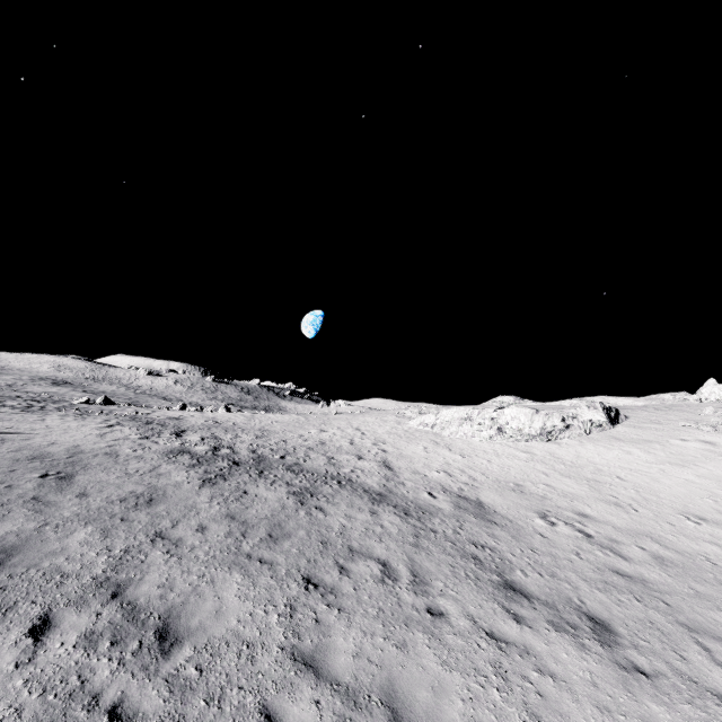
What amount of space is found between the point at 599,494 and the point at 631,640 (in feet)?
32.9

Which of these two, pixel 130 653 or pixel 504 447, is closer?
pixel 130 653

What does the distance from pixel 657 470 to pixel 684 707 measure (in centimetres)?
1614

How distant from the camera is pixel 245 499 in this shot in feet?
41.5

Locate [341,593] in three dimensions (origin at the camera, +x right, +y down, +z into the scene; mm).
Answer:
(-444, 5238, 8117)

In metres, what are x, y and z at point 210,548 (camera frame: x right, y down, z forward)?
(-3.76, 4.70, 9.02)

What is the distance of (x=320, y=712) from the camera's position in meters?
5.34

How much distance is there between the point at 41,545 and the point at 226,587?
431 centimetres

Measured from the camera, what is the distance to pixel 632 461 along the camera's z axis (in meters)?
20.5

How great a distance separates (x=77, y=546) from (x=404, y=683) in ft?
24.8

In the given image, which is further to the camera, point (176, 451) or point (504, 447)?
point (504, 447)

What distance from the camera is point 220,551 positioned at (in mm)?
9000

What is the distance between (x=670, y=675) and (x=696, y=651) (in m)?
1.40

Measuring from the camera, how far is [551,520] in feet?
45.8

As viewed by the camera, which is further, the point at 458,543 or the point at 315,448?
the point at 315,448

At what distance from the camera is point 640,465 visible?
20.0m

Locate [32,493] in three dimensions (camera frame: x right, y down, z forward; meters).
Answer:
(-9.52, 3.84, 10.45)

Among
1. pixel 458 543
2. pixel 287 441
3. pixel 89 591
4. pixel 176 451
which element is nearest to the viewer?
pixel 89 591

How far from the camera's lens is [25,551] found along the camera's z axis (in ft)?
25.3

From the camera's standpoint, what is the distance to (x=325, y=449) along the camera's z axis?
75.7ft

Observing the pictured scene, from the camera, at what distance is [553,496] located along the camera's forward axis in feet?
53.5

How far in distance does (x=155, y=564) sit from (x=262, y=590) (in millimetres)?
2494

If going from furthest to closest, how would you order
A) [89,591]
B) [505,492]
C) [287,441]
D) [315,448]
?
[287,441]
[315,448]
[505,492]
[89,591]
